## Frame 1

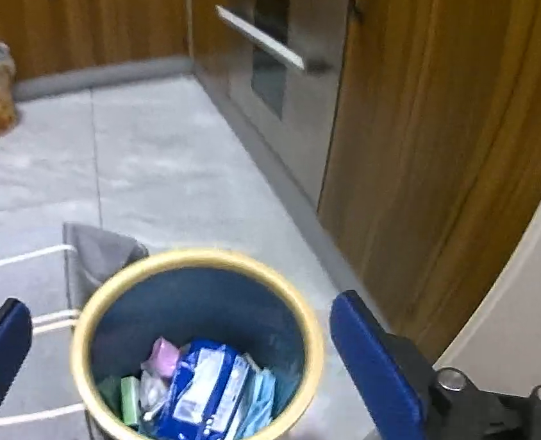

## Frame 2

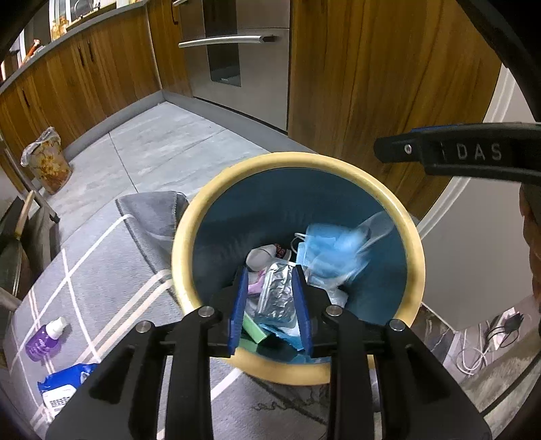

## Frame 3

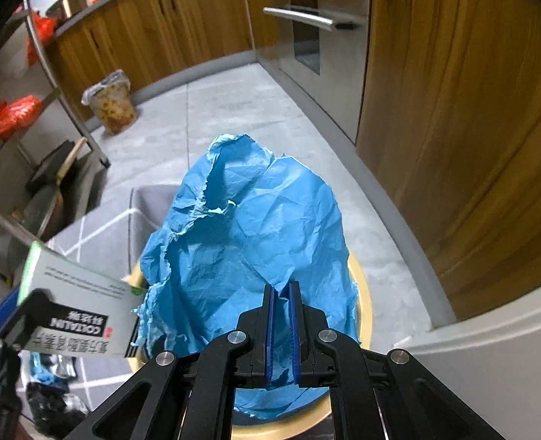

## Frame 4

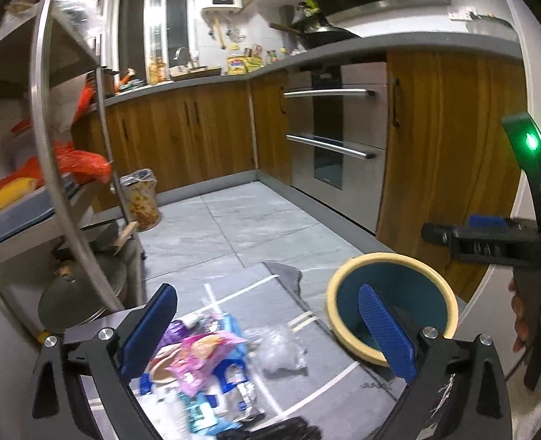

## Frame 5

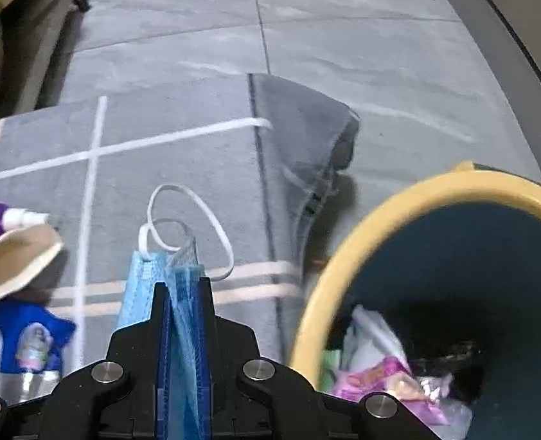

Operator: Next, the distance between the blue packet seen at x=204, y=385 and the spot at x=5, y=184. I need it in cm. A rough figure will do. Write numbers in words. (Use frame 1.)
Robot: eighty-seven centimetres
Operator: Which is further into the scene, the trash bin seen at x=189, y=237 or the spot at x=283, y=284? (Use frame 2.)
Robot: the spot at x=283, y=284
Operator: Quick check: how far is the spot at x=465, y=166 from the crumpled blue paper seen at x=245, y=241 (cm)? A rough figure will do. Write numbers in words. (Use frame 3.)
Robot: twenty-nine centimetres
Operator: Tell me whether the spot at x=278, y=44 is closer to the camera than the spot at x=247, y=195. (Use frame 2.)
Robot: no
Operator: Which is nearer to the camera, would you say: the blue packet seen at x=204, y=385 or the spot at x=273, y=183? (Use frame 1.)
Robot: the blue packet seen at x=204, y=385
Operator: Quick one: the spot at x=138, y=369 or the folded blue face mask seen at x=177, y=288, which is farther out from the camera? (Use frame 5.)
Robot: the folded blue face mask seen at x=177, y=288
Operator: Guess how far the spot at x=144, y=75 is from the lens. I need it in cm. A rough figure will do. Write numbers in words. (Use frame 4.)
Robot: one hundred forty-eight centimetres
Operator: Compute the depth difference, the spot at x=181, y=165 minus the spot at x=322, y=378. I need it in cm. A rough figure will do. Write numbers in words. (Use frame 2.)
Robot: fifty-six centimetres
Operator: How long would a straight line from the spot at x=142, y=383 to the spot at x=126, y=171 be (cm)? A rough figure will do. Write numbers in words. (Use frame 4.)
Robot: one hundred thirty-four centimetres
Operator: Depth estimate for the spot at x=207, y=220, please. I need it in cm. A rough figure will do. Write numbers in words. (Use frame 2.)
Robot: twenty-two centimetres
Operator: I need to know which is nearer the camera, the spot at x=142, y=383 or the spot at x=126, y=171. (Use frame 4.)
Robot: the spot at x=142, y=383
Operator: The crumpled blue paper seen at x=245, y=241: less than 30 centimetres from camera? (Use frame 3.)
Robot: yes
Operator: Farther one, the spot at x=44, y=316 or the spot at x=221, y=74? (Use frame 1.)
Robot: the spot at x=221, y=74
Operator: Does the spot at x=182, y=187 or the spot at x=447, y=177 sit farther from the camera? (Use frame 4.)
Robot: the spot at x=182, y=187
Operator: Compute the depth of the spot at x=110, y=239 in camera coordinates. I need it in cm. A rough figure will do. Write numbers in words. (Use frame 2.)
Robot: twenty-two centimetres
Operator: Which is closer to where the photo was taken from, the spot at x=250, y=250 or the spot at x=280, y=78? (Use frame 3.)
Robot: the spot at x=250, y=250
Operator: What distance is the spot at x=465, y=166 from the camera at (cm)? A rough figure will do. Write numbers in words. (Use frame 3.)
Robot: twenty-two centimetres
